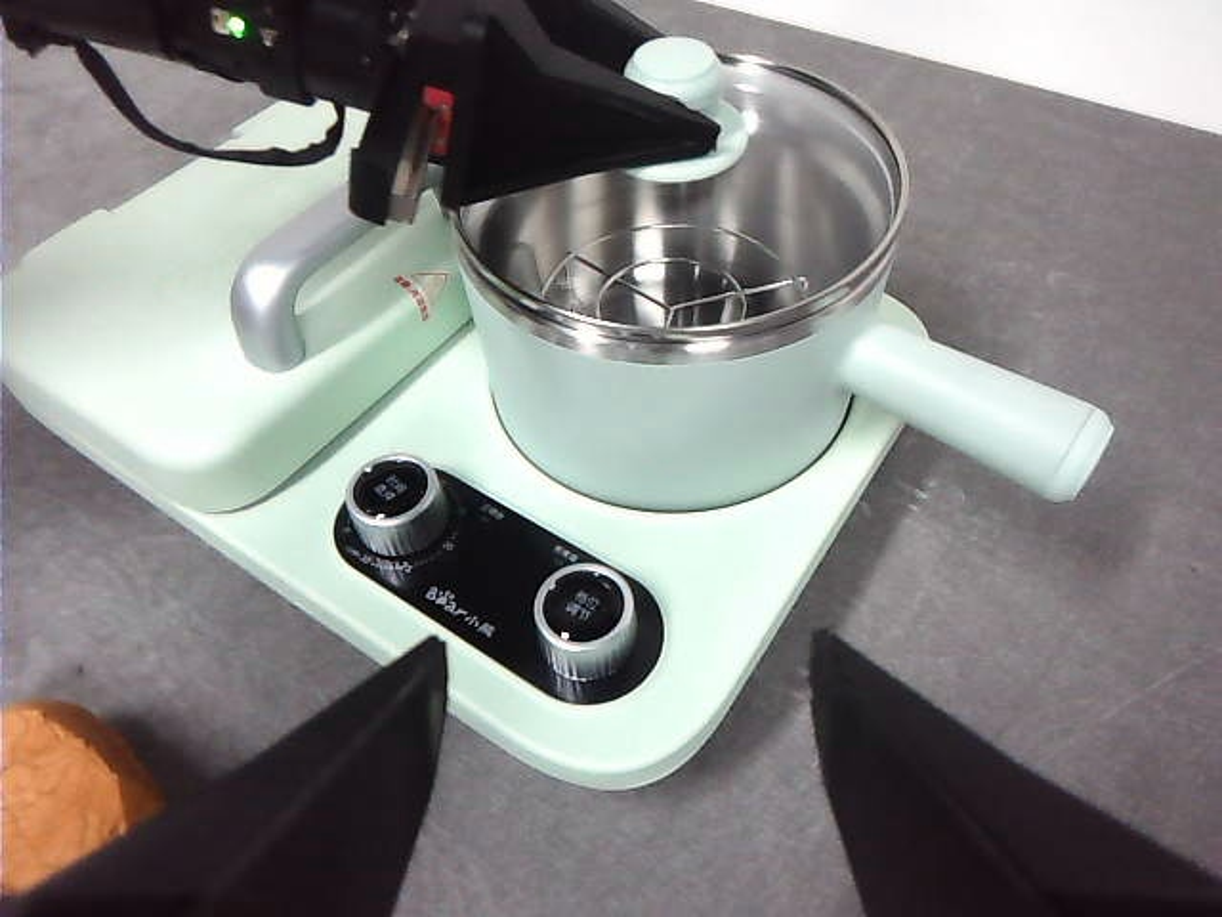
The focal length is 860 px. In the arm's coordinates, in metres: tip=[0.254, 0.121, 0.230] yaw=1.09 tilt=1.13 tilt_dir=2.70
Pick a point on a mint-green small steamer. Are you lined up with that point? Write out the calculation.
Mint-green small steamer: at (652, 404)
Spot straight below the gripper: below the picture
Offset right in the picture ~ 0.002 m
Offset up in the picture ~ 0.140 m
Picture right, in the arm's axes = (cos(yaw), sin(yaw)) = (cos(1.09), sin(1.09)) = (0.462, 0.887)
Picture up, in the arm's axes = (-sin(yaw), cos(yaw)) = (-0.887, 0.462)
Move = offset right * picture right + offset up * picture up = 0.002 * (0.462, 0.887) + 0.140 * (-0.887, 0.462) = (-0.123, 0.066) m
New position = tip + move = (0.254, 0.121) + (-0.123, 0.066) = (0.131, 0.187) m
Length of the move = sqrt((-0.123)**2 + 0.066**2) = 0.140 m
Lined up (within 0.02 m)? 0.140 >= 0.02, so no
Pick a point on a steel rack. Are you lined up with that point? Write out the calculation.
Steel rack: at (659, 276)
Spot straight below the gripper: below the picture
Offset right in the picture ~ 0.007 m
Offset up in the picture ~ 0.243 m
Picture right, in the arm's axes = (cos(yaw), sin(yaw)) = (cos(1.09), sin(1.09)) = (0.462, 0.887)
Picture up, in the arm's axes = (-sin(yaw), cos(yaw)) = (-0.887, 0.462)
Move = offset right * picture right + offset up * picture up = 0.007 * (0.462, 0.887) + 0.243 * (-0.887, 0.462) = (-0.212, 0.118) m
New position = tip + move = (0.254, 0.121) + (-0.212, 0.118) = (0.042, 0.239) m
Length of the move = sqrt((-0.212)**2 + 0.118**2) = 0.243 m
Lined up (within 0.02 m)? 0.243 >= 0.02, so no
